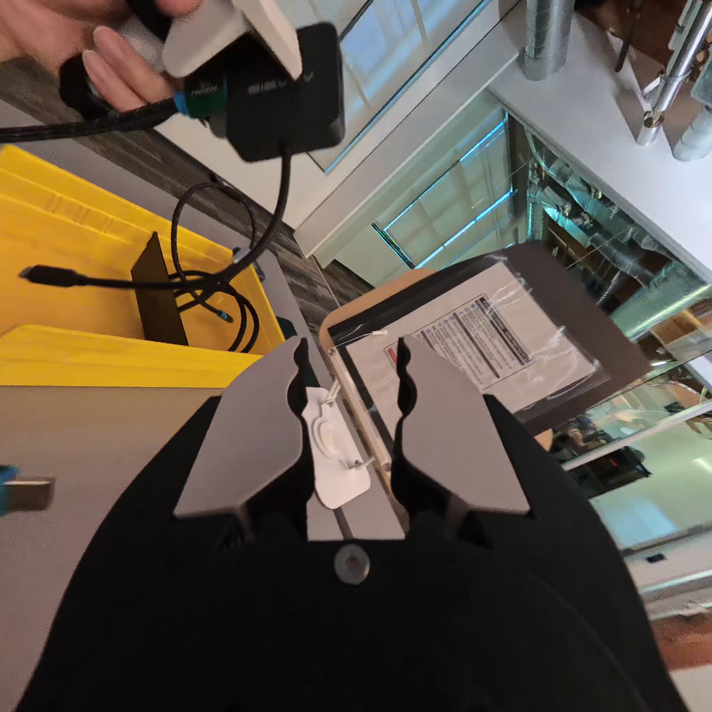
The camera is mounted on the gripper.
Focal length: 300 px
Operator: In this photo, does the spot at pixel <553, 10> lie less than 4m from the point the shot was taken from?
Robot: Yes
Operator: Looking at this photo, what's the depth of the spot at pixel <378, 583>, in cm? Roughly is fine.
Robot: It's 5cm away.
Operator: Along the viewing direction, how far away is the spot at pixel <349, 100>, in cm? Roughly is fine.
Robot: It's 279cm away.
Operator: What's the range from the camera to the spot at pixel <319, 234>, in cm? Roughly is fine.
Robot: It's 346cm away.
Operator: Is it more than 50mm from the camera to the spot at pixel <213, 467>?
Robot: Yes
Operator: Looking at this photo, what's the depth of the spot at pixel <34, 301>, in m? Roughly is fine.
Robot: Around 0.31m.
